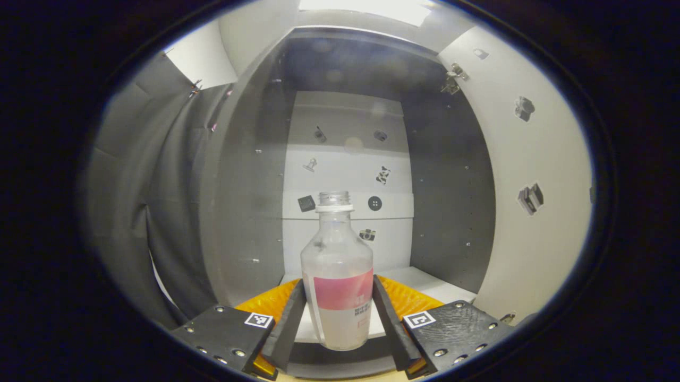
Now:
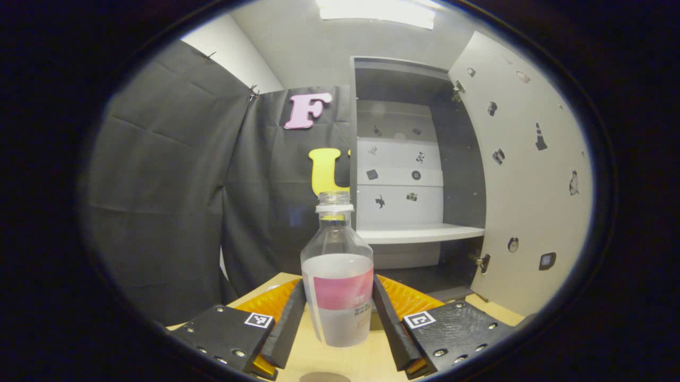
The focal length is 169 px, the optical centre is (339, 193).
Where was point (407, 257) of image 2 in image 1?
hidden
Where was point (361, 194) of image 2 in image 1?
[288, 232]
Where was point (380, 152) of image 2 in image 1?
[321, 167]
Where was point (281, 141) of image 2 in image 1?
[205, 149]
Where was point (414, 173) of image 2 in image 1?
[372, 200]
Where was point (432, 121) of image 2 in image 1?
[403, 122]
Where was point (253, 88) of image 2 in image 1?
[196, 83]
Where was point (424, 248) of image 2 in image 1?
hidden
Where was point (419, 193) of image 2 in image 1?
[379, 230]
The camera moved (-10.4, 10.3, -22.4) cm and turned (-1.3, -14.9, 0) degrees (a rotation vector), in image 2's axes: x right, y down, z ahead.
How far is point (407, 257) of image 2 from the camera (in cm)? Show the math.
Match in image 1: hidden, so can't triangulate
Depth by eye ≈ 59.6 cm
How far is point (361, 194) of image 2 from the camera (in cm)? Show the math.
Match in image 1: (288, 232)
Lens distortion: too large to triangulate
Depth by eye ≈ 65.4 cm
